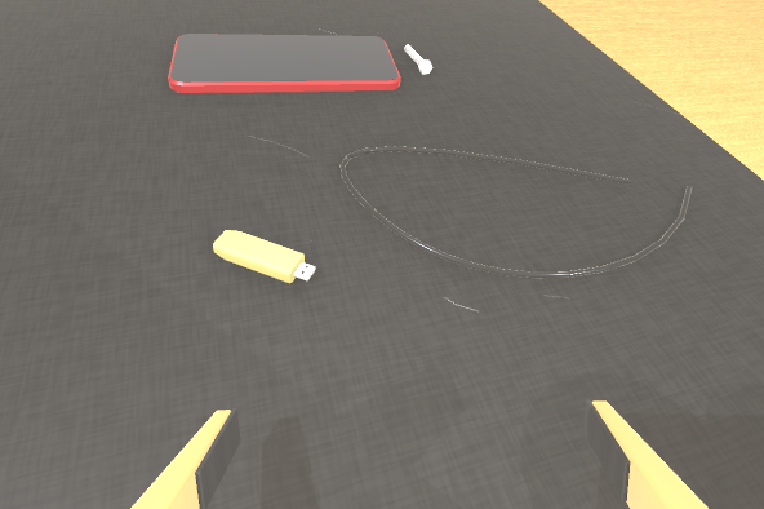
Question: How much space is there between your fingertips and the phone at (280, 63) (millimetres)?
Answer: Around 273 mm.

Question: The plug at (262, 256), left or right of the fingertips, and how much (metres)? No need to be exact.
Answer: Left by 0.07 m.

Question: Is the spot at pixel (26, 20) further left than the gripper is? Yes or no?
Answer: Yes.

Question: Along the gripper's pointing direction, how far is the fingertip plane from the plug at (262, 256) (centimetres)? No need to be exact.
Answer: Around 7 cm.

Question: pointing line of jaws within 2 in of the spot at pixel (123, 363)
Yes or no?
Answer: No.

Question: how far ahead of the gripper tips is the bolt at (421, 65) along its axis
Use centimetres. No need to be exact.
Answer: Around 25 cm.

